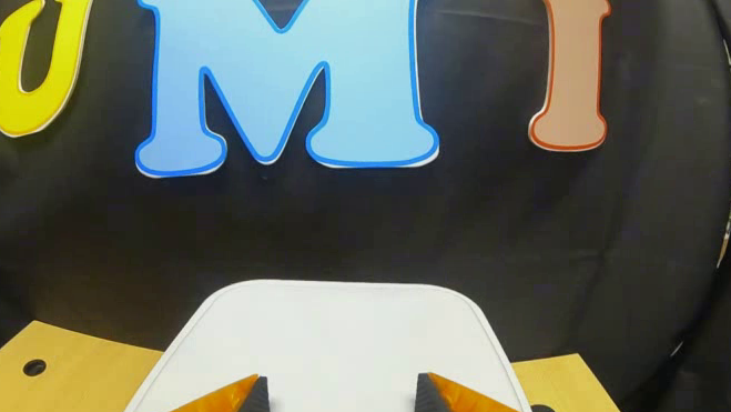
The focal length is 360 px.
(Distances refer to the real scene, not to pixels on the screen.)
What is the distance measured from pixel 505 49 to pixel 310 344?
0.415 meters

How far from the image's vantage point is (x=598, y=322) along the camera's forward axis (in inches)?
20.48

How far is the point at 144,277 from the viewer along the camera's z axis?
42.2 cm

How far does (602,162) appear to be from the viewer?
43.5cm

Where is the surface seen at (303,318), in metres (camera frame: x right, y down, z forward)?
(-0.041, 0.086, 0.225)

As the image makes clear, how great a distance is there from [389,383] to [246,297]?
136 mm

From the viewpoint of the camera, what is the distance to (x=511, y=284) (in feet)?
1.584

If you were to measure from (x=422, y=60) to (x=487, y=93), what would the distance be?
9.1 centimetres

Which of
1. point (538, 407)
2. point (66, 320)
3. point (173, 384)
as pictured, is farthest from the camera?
point (66, 320)

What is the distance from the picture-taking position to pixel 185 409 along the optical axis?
96mm

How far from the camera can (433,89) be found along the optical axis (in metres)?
0.380

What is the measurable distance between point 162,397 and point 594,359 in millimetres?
735

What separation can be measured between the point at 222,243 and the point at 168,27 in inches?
12.55

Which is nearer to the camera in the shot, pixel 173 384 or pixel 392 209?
pixel 173 384

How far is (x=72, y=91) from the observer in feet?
1.089

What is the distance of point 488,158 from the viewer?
0.418 m

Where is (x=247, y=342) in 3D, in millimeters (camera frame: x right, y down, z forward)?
(-71, 94, 193)

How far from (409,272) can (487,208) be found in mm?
140

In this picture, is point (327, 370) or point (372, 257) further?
point (372, 257)

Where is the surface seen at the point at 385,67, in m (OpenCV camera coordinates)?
(0.024, -0.173, 0.362)

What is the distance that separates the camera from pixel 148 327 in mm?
451

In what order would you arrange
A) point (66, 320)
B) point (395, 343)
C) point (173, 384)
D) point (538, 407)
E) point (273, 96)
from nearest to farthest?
1. point (173, 384)
2. point (395, 343)
3. point (273, 96)
4. point (538, 407)
5. point (66, 320)

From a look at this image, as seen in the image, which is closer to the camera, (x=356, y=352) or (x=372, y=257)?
(x=356, y=352)
